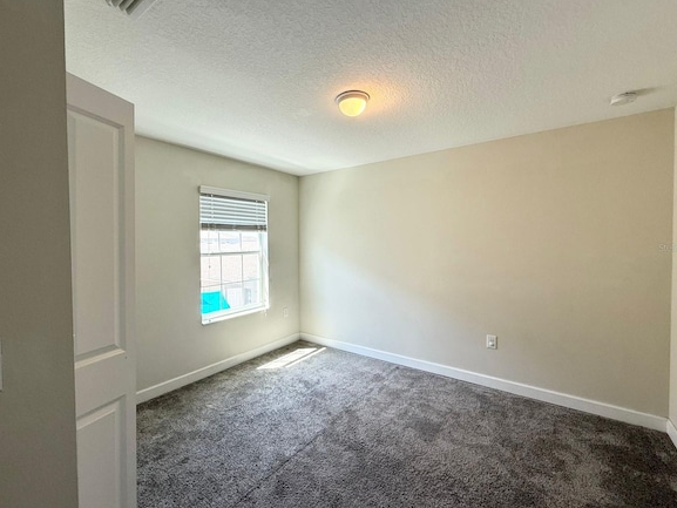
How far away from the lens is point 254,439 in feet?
7.21

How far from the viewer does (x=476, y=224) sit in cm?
306

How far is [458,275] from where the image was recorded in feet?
10.5

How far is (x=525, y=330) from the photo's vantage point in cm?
286

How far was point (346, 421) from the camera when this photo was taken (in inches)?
95.7

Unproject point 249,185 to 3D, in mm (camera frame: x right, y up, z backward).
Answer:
(-1104, 842, -3650)

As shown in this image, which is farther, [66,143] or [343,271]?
[343,271]

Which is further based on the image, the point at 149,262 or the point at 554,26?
the point at 149,262

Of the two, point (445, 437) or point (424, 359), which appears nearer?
point (445, 437)

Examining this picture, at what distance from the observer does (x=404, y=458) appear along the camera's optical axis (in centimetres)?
204

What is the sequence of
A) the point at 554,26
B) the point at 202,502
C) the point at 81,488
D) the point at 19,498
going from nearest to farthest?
the point at 19,498 → the point at 81,488 → the point at 554,26 → the point at 202,502

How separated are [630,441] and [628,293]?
1053 mm

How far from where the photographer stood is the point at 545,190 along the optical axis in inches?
107

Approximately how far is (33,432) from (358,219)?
134 inches

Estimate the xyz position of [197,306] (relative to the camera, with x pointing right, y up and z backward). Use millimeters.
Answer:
(-1491, -551, -3139)

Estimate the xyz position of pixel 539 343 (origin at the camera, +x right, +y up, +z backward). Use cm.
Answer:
(179, -79, -280)

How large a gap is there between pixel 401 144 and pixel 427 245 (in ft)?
3.65

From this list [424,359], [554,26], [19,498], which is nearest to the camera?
[19,498]

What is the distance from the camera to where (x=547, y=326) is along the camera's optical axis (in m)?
2.76

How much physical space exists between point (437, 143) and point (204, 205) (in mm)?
2499

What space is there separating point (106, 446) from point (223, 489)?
0.85 meters

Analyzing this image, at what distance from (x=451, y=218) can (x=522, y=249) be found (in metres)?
0.71

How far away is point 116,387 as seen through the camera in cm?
121
